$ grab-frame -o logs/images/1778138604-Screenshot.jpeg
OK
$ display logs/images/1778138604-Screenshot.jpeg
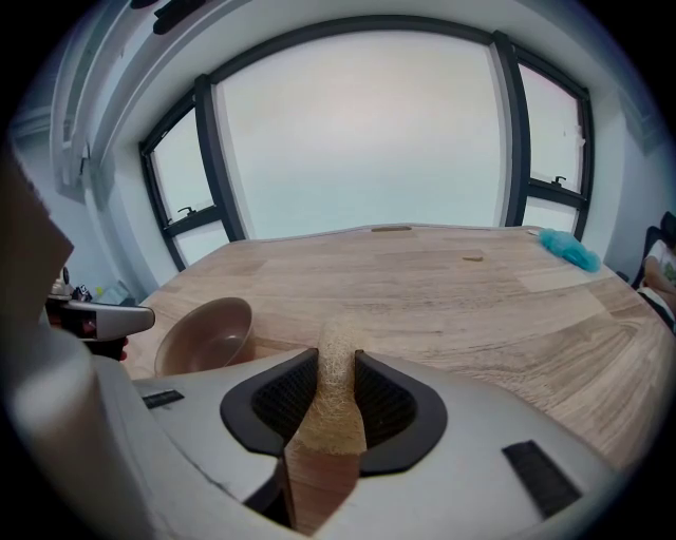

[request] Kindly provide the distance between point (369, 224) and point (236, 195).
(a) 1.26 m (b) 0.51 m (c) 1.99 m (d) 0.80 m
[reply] (d) 0.80 m
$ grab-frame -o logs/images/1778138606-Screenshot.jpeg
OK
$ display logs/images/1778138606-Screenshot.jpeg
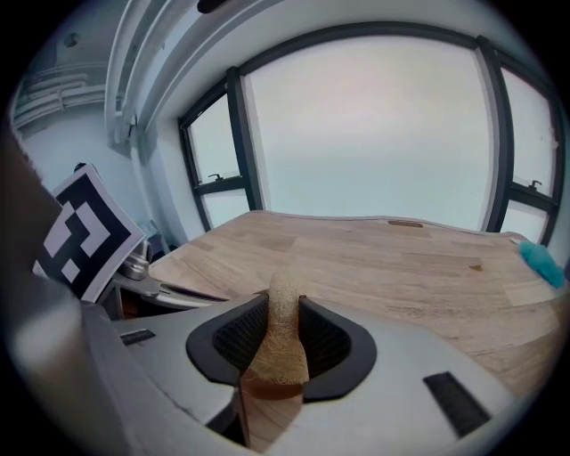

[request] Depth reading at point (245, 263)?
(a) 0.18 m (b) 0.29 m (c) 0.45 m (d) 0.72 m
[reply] (b) 0.29 m
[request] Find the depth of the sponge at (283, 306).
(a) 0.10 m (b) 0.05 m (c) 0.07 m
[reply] (a) 0.10 m
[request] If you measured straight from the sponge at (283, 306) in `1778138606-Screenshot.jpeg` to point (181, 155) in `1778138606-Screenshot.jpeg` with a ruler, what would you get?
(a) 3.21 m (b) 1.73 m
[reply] (b) 1.73 m
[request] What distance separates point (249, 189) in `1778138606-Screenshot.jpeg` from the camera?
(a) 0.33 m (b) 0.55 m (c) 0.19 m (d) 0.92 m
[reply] (d) 0.92 m
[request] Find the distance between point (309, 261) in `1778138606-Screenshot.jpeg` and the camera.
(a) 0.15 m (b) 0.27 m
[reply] (b) 0.27 m
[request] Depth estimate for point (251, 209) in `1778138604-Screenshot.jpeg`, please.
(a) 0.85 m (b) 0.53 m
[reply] (a) 0.85 m
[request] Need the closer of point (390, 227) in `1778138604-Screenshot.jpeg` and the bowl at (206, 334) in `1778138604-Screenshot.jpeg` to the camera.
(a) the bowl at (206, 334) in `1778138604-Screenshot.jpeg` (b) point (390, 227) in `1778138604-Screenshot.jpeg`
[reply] (a) the bowl at (206, 334) in `1778138604-Screenshot.jpeg`
